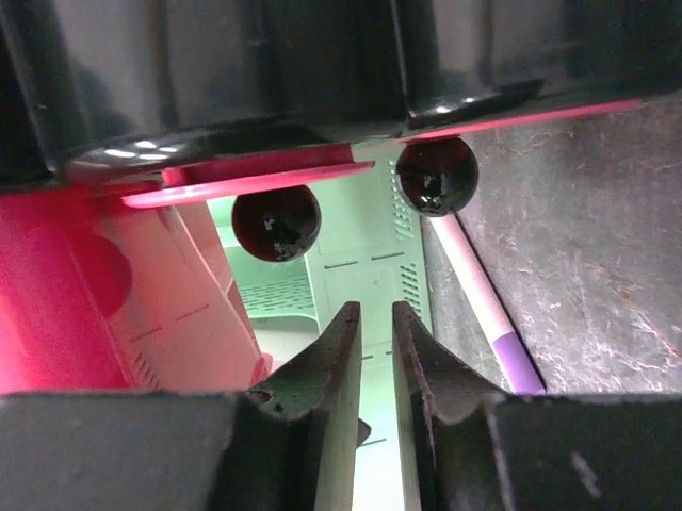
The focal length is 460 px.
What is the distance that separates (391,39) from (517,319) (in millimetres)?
158

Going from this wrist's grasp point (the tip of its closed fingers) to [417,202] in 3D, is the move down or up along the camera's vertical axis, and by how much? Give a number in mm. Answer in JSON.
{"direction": "up", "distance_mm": 36}

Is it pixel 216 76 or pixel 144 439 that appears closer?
pixel 144 439

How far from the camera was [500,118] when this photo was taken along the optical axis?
3.09 inches

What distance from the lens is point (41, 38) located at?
6.9 cm

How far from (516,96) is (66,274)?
8.9 centimetres

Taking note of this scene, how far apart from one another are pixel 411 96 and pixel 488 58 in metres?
0.013

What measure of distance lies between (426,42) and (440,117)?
12 millimetres

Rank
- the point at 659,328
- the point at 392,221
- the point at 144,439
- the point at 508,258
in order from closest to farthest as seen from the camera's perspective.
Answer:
the point at 144,439
the point at 659,328
the point at 508,258
the point at 392,221

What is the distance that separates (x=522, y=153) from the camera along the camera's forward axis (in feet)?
0.555

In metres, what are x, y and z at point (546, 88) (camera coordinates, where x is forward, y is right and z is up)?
(0.073, 0.034, 0.027)

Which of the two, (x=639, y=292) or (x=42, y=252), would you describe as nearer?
(x=42, y=252)

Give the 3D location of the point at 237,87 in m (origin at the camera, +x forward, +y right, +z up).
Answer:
(0.066, -0.014, 0.024)

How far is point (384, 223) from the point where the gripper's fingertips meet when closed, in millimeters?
195

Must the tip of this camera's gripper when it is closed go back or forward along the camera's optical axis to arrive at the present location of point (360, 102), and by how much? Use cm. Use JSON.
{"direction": "back", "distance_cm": 7.6}

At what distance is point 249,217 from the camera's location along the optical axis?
15.5 cm

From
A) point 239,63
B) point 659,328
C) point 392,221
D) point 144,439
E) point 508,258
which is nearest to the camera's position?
point 144,439

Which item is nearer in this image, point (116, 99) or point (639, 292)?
point (116, 99)

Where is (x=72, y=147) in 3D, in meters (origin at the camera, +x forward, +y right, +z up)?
(0.073, -0.040, 0.016)

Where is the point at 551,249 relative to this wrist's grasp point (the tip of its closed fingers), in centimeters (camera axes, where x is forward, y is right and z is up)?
(1.1, 6.4, 1.9)

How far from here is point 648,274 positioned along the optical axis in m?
0.113

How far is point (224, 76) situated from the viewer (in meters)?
0.066

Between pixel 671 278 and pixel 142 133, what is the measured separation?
117 millimetres

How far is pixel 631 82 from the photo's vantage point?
0.242ft

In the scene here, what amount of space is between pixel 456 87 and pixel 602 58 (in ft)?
0.080

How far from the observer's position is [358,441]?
381mm

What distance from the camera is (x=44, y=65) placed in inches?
2.76
